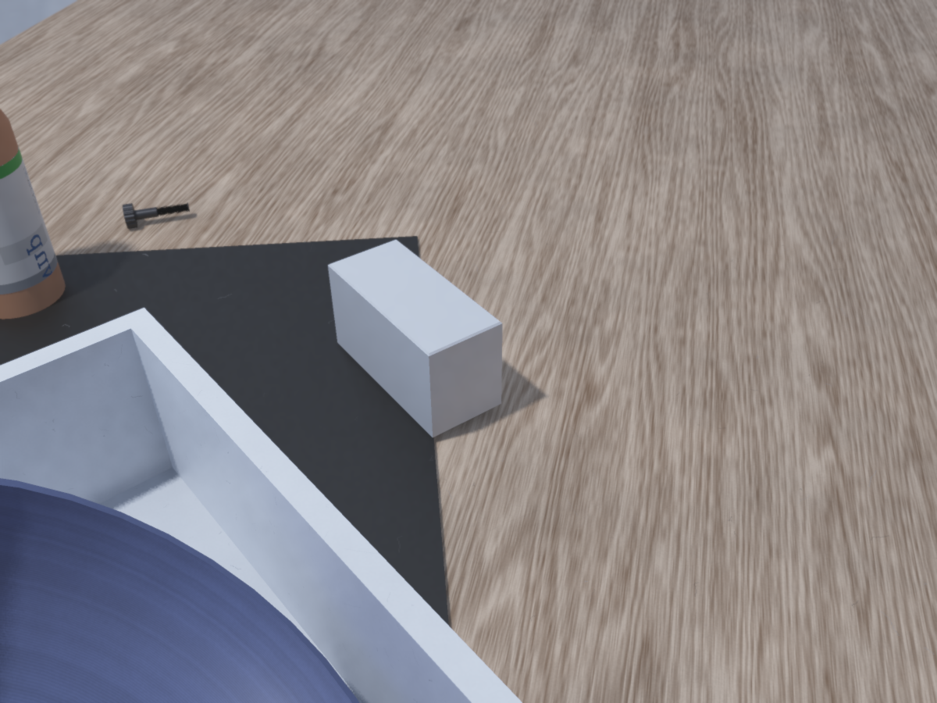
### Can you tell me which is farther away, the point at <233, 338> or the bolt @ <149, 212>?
The bolt @ <149, 212>, I'd say.

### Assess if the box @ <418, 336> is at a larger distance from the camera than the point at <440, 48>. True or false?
false

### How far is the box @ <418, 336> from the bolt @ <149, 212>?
Close to 24.6 centimetres.

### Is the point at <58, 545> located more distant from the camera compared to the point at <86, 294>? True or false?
false

